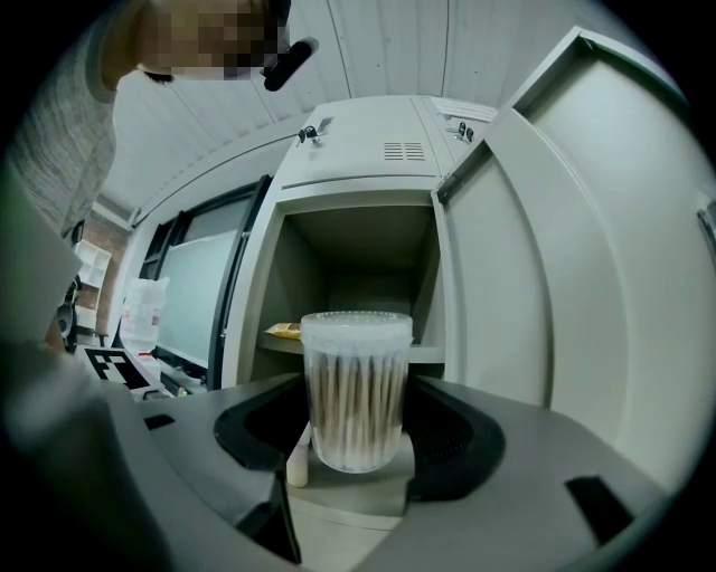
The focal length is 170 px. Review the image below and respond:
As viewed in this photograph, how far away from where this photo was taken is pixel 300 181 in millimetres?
248

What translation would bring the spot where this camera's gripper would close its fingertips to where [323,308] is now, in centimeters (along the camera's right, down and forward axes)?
(-11.2, 1.6, 45.7)

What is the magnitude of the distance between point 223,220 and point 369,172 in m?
2.016

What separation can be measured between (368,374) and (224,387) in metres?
0.232

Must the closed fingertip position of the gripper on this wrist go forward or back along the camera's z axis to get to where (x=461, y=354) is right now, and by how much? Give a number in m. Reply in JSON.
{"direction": "forward", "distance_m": 0.037}

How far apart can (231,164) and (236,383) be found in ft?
6.990

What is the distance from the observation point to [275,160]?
1.273 metres

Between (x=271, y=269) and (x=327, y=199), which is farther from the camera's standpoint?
(x=271, y=269)

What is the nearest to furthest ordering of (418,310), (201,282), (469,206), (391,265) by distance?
(469,206) < (418,310) < (391,265) < (201,282)

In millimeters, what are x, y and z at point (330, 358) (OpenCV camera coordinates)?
(-11, 28, 65)

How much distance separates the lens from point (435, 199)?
19.6 centimetres

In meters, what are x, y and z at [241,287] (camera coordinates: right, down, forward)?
(-0.164, -0.001, 0.208)

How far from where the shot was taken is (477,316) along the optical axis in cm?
14.1

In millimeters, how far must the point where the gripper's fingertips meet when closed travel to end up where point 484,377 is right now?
122

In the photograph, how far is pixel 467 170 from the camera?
0.150 metres

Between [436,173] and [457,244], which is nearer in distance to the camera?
[457,244]

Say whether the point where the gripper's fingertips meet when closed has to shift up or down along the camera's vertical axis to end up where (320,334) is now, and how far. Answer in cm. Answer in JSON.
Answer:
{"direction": "up", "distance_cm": 3.4}

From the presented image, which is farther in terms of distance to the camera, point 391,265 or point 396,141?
point 391,265

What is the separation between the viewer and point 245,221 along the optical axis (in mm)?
1241

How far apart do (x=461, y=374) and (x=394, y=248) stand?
1.126ft

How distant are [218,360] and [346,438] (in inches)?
53.54

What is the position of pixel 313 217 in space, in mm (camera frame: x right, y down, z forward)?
(-91, -144, 318)

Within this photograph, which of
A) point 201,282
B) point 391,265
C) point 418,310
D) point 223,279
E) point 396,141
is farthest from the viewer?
point 201,282

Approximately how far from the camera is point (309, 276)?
447 millimetres

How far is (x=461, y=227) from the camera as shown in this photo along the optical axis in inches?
6.85

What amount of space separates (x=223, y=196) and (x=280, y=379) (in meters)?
2.422

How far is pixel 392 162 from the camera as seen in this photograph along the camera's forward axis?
0.231 metres
